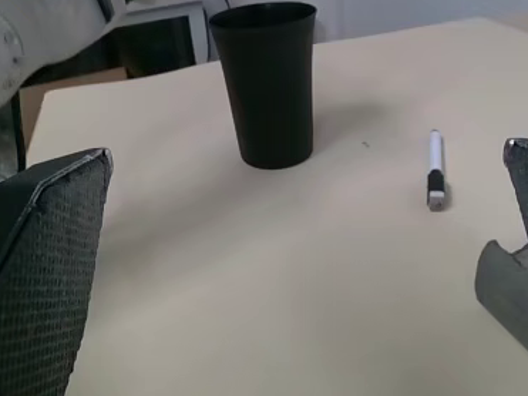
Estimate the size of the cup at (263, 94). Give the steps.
Physical size ≈ 12.7 cm
Opposite edges: (263, 3), (263, 168)
Size in pixels = 168 − 3 = 165 px
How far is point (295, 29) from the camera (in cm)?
36.6
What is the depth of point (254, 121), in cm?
40.9
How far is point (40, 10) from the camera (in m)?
0.260
